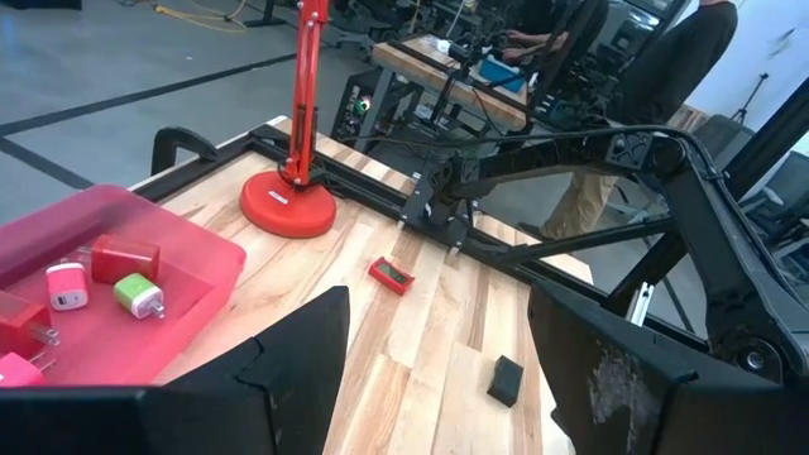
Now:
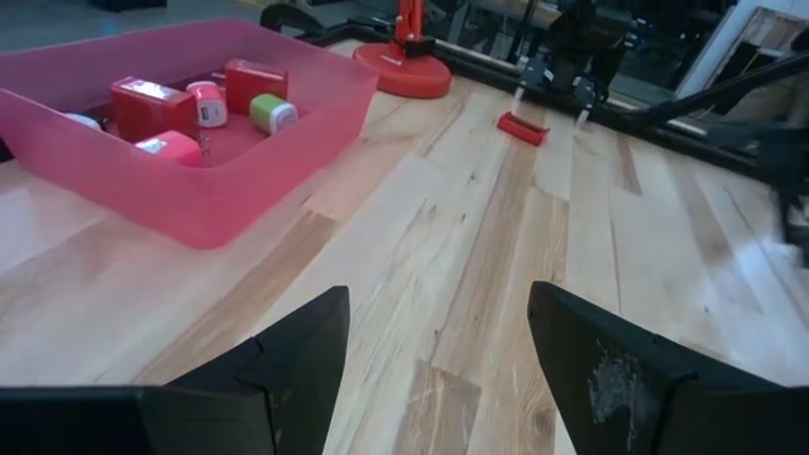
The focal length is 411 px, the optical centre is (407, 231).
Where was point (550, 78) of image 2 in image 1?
[429, 213]
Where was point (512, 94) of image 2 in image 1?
[395, 222]
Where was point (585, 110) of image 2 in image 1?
[456, 247]
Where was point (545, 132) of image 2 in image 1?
[411, 280]
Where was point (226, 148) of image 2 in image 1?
[81, 338]
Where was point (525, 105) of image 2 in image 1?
[404, 236]
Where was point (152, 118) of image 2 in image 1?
out of view
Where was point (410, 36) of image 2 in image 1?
[297, 180]
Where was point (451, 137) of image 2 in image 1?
[320, 292]
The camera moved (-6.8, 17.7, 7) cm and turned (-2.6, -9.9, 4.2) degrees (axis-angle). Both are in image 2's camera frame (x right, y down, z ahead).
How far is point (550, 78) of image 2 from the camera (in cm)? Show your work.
Match in image 1: (429, 213)
Lens distortion: small
With the camera's turn undone = (429, 213) rotated by (2.6, 9.9, -4.2) degrees = (500, 189)
Shift in y = 189 - 78 = 111 px
Pixels from centre = 189 - 231 = -42 px
Depth = (focal length * move down - pixels from centre * move ahead) / shift = (411 * 17.7 - (-42) * 7) / 111 = (7274.7 - (-294)) / 111 = 7568.7 / 111 = 68.2 cm
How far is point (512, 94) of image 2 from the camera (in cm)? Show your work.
Match in image 1: (395, 222)
Lens distortion: small
With the camera's turn undone = (395, 222) rotated by (2.6, 9.9, -4.2) degrees = (465, 201)
Shift in y = 201 - 94 = 107 px
Pixels from centre = 201 - 231 = -30 px
Depth = (focal length * move down - pixels from centre * move ahead) / shift = (411 * 17.7 - (-30) * 7) / 107 = (7274.7 - (-210)) / 107 = 7484.7 / 107 = 70.0 cm
